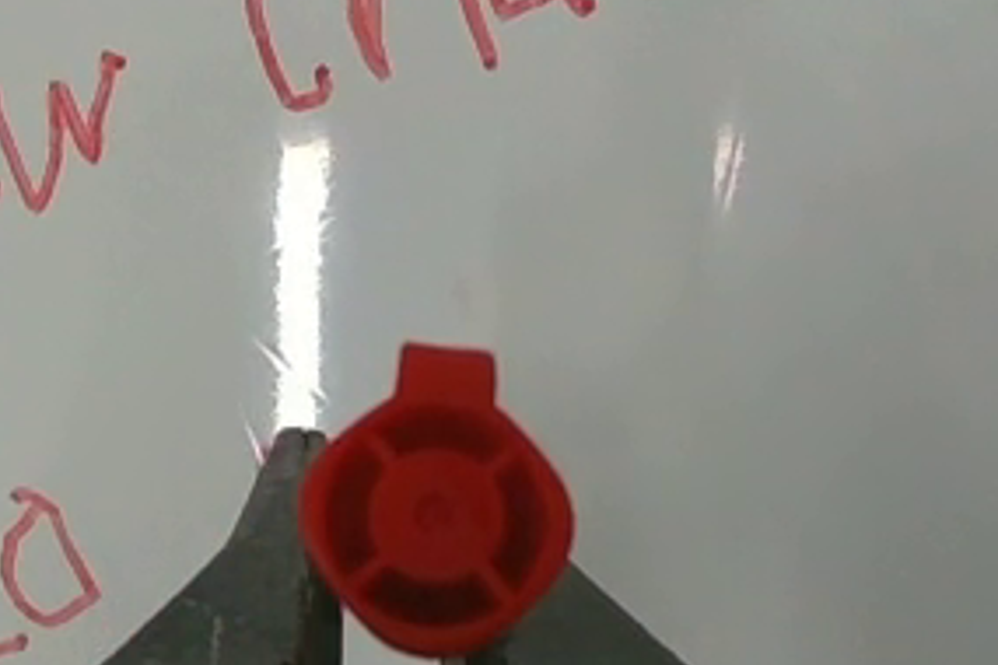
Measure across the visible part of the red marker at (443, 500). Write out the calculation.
True size ≈ 1.4 cm
Edge pixels: (343, 602), (516, 428)
Size in pixels = √((516 - 343)² + (602 - 428)²) = 245 px
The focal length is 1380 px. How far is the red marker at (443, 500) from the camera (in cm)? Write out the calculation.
Depth = focal length · true size / size in pixels = 1380 · 1.4 / 245 = 7.9 cm
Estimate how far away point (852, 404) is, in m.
0.21
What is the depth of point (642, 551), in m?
0.22
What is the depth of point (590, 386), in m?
0.22
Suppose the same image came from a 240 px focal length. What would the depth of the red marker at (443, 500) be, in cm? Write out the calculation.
Depth = focal length · true size / size in pixels = 240 · 1.4 / 245 = 1.4 cm
